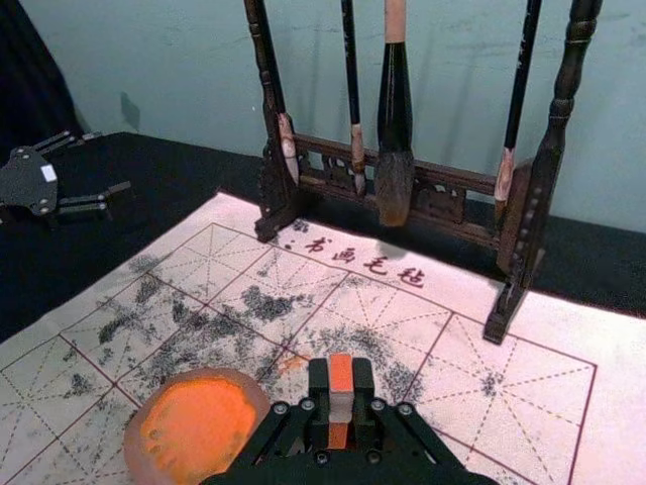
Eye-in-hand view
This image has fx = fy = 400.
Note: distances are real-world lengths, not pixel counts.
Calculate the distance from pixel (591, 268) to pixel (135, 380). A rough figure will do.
Best guess: 39 cm.
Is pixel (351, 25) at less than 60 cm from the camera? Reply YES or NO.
YES
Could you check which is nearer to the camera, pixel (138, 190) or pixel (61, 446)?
Pretty sure it's pixel (61, 446).
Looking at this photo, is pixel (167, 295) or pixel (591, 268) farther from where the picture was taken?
Pixel (167, 295), by depth.
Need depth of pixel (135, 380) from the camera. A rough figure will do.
Somewhere near 32 cm.
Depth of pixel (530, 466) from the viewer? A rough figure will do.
It's about 23 cm away.
